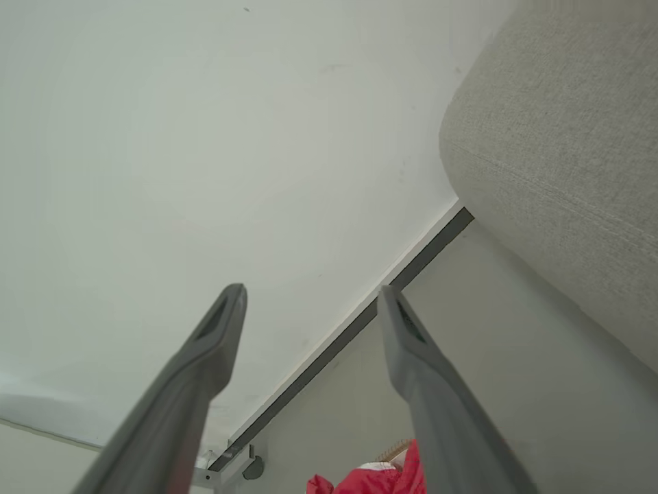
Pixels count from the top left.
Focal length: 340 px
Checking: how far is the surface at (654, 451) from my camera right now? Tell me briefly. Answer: I'd estimate 34.2cm.
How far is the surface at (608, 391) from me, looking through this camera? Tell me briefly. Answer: 40.7cm.
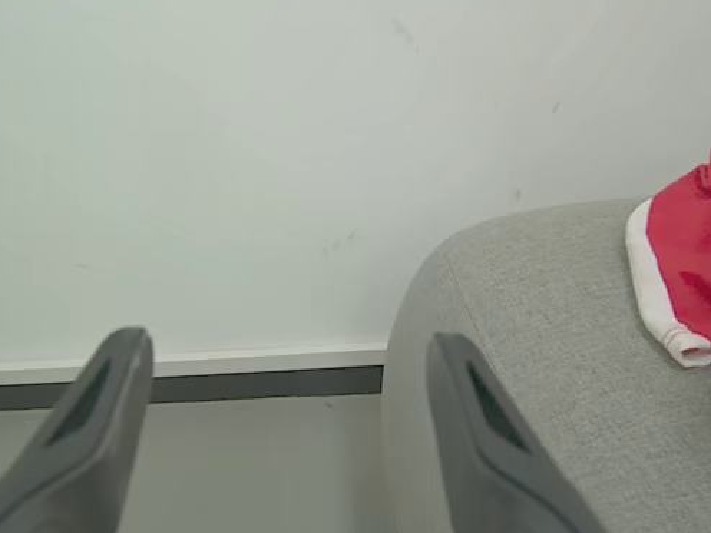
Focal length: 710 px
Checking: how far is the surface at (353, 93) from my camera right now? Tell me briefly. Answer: I'd estimate 70.0cm.
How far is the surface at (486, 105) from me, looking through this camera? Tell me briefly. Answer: 71.5cm.
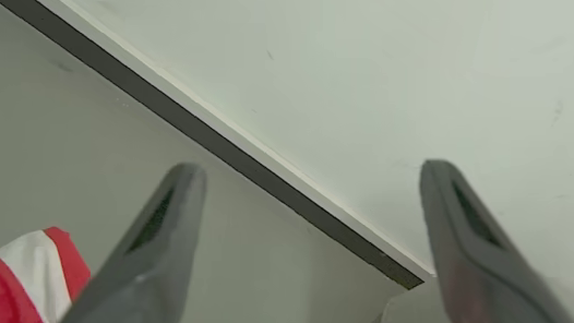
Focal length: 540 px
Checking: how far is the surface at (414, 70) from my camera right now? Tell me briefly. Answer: I'd estimate 72.7cm.
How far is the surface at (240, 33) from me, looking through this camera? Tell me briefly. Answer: 71.0cm.
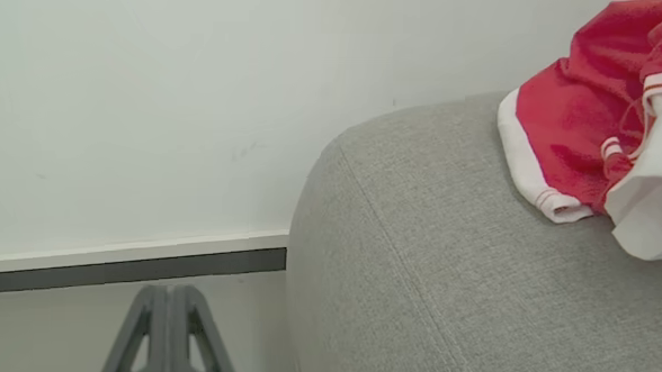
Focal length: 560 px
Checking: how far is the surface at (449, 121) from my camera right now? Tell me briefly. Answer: I'd estimate 45.9cm.
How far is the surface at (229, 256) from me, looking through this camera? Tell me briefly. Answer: 81.6cm.
